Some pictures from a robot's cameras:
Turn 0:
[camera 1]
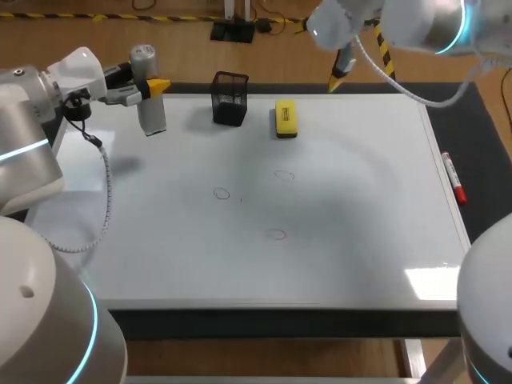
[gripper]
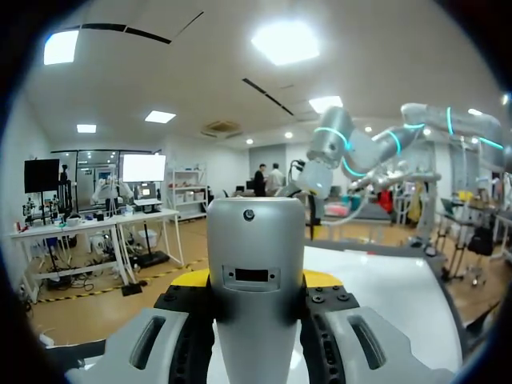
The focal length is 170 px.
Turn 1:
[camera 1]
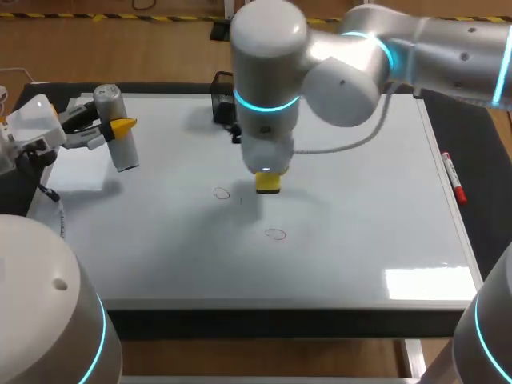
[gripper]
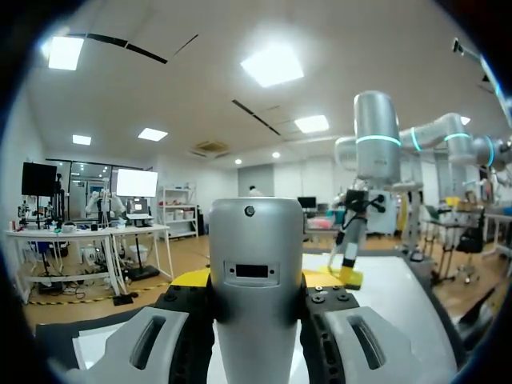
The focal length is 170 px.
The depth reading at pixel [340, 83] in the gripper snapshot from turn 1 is 177 cm.
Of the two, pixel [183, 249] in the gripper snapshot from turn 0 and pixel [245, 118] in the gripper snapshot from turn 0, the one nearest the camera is pixel [183, 249] in the gripper snapshot from turn 0.
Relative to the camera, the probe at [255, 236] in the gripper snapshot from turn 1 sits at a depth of 7 cm.
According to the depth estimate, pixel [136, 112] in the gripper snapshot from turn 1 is 214 cm from the camera.
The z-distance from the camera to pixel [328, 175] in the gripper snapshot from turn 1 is 505 cm.
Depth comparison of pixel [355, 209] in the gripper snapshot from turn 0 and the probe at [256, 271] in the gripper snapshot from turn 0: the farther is pixel [355, 209] in the gripper snapshot from turn 0.
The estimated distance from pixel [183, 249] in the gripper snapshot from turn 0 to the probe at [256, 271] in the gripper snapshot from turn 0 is 289 cm.
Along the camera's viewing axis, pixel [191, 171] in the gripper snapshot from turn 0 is 466 cm out.
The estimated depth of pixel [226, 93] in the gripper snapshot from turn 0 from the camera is 246 cm.
